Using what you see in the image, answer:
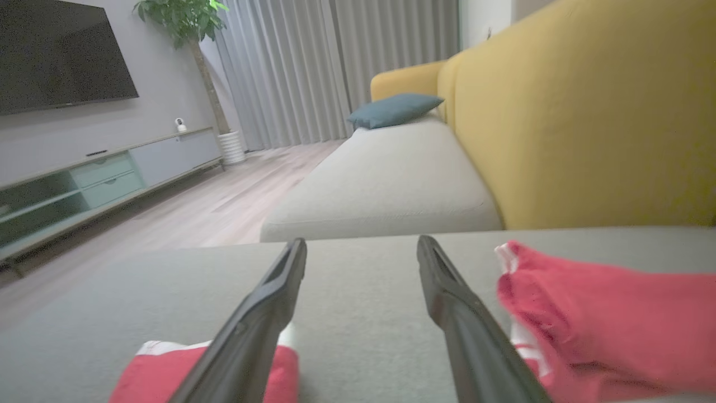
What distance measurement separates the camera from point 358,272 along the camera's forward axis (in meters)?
0.34

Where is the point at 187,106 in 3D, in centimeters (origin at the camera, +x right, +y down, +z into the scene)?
(-190.0, -131.0, 301.3)

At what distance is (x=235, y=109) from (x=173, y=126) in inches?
45.48

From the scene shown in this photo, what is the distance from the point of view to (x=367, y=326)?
0.25m

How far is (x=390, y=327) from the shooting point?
0.811 ft

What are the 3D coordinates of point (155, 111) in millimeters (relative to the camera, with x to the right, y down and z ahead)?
(-2002, -1108, 2658)

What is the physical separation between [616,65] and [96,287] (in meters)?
0.84

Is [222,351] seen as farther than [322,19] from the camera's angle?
No

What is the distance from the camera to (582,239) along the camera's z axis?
342 mm

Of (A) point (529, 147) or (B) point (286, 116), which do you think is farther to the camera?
(B) point (286, 116)

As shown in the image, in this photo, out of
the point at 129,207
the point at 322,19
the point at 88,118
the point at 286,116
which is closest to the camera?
the point at 88,118

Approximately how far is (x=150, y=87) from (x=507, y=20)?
3.06m

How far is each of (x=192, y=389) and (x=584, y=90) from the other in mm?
517

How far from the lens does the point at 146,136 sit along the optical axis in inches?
100.41

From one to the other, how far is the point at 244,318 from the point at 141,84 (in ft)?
11.26

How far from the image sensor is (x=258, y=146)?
4070 millimetres

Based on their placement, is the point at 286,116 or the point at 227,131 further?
the point at 286,116

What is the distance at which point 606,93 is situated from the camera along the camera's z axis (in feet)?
1.19

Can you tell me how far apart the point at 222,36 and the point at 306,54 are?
1.12 metres

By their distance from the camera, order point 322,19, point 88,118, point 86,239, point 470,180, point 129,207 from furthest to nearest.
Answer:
point 322,19 > point 129,207 > point 88,118 > point 86,239 > point 470,180

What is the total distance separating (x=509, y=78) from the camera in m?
0.51

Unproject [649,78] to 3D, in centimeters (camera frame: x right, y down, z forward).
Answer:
(38.4, -19.3, 34.1)

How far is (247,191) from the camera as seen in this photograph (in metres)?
2.17
